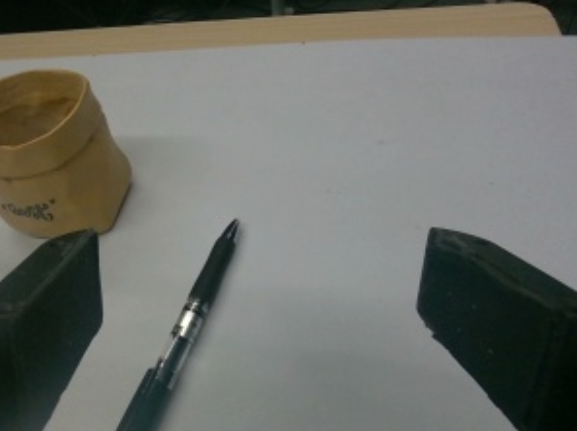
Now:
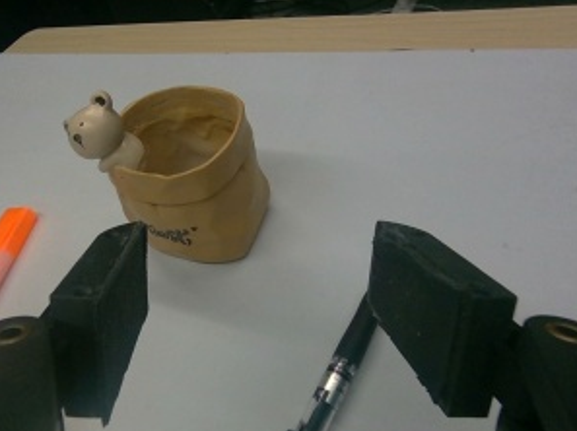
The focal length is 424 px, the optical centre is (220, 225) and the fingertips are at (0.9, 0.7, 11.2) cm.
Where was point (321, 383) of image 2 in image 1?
[178, 321]
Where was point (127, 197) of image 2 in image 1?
out of view
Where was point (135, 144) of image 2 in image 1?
out of view
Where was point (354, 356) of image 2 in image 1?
[207, 294]
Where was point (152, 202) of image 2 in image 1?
[5, 177]
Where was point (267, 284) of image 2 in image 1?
[131, 250]
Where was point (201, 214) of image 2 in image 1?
[56, 184]
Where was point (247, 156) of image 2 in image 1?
[97, 128]
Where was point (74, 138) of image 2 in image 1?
out of view
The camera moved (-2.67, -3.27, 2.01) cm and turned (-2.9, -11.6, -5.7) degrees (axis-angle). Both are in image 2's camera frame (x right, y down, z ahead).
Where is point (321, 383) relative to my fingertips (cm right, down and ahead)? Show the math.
Same point in image 1: (178, 321)
Lens distortion: small
Without the rotation = (178, 321) rotated by (2.9, 11.6, 5.7) degrees = (256, 298)
Shift in y = 298 − 383 = -85 px
Pixels from centre = 298 − 225 = 73 px
Depth = (focal length × move down − pixels from centre × move ahead) ÷ shift = (424 × (-3.27) − 73 × 2.01) ÷ (-85) = (-1386.48 − 146.73) ÷ (-85) = -1533.21 ÷ (-85) = 18.0 cm
Right of the camera = (x − centre x) × depth ÷ focal length = (321 − 220) × 18.0 ÷ 424 = 4.3 cm
Down from the camera = (y − centre y) × depth ÷ focal length = (383 − 225) × 18.0 ÷ 424 = 6.7 cm
Offset = (right, down, depth) − fingertips = (4.3, 6.7, 18.0) − (0.9, 0.7, 11.2) = (3.4, 6.0, 6.8) cm
Between the fingers? no
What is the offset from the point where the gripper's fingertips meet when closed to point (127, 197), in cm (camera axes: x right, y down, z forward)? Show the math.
Same point in image 1: out of view, so can't triangulate
Estimated depth ≈ 21.4 cm
Right of the camera = (x − centre x) × depth ÷ focal length = (127 − 220) × 21.4 ÷ 424 = -4.7 cm
Down from the camera = (y − centre y) × depth ÷ focal length = (197 − 225) × 21.4 ÷ 424 = -1.4 cm
Offset = (right, down, depth) − fingertips = (-4.7, -1.4, 21.4) − (0.9, 0.7, 11.2) = (-5.6, -2.1, 10.2) cm
Between the fingers? no
